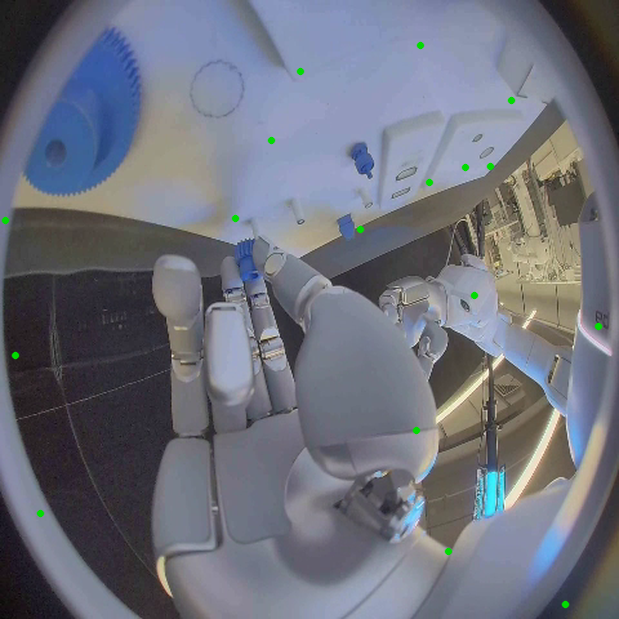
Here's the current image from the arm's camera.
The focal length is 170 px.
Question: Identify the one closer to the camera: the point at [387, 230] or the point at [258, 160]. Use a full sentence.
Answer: Looking at the point at [387, 230] and the point at [258, 160], what sits nearer the lens is the point at [258, 160].

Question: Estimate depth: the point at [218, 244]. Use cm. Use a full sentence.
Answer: The point at [218, 244] is at a depth of 16.5cm.

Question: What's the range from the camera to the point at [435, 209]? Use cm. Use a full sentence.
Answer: Relative to the camera, the point at [435, 209] sits at a depth of 29.1cm.

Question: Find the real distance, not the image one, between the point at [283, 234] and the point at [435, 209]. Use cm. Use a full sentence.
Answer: In the real scene, the point at [283, 234] and the point at [435, 209] are separated by 33.9cm, point to point.

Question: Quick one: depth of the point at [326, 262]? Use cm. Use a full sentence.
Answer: Seen from the camera, the point at [326, 262] lies at a depth of 43.5cm.

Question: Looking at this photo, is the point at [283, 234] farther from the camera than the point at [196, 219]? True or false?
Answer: True

